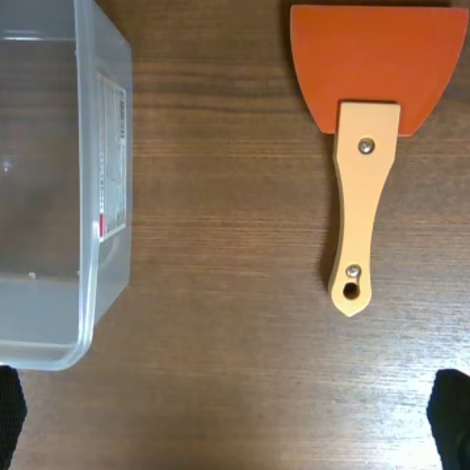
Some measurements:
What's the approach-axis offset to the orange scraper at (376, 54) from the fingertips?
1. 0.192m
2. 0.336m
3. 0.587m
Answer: 1
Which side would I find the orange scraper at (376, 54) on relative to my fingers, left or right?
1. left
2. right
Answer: 2
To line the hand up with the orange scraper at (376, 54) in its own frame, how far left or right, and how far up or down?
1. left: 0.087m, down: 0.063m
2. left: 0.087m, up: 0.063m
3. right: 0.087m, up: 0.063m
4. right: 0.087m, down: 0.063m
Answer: 3
